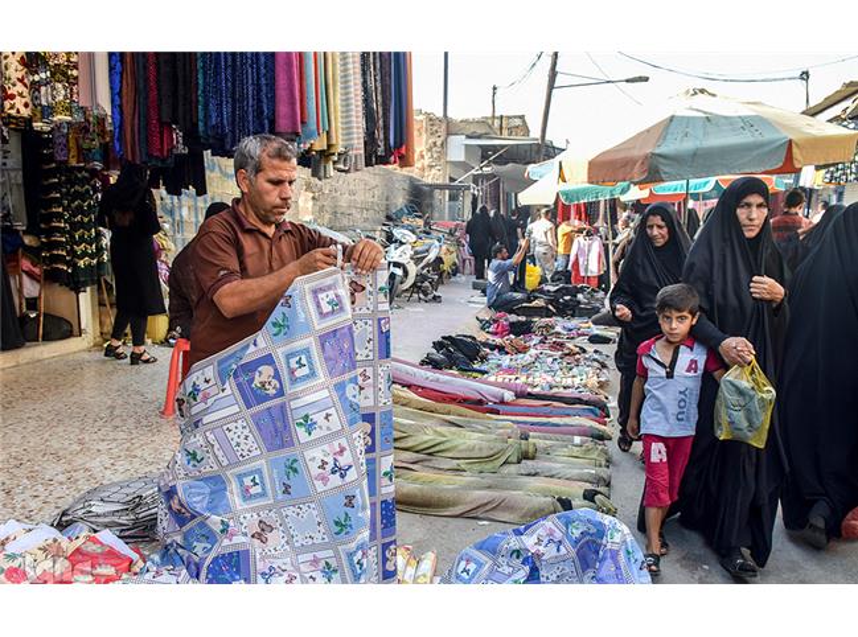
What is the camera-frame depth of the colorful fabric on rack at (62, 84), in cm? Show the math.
Edges: (64, 51), (65, 117)
Physical size parallel to the image plane: about 35.8 cm
Size in the image = sqrt((65 - 64)^2 + (117 - 51)^2) = 66 px
Focal length: about 690 px
Distance from the camera = focal length * physical size / size in the image = 690 * 35.8 / 66 = 374.3 cm
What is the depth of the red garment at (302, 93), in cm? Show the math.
Edges: (301, 51), (302, 126)
Physical size parallel to the image plane: about 40.0 cm
Size in the image = sqrt((302 - 301)^2 + (126 - 51)^2) = 75 px
Distance from the camera = focal length * physical size / size in the image = 690 * 40.0 / 75 = 368.0 cm
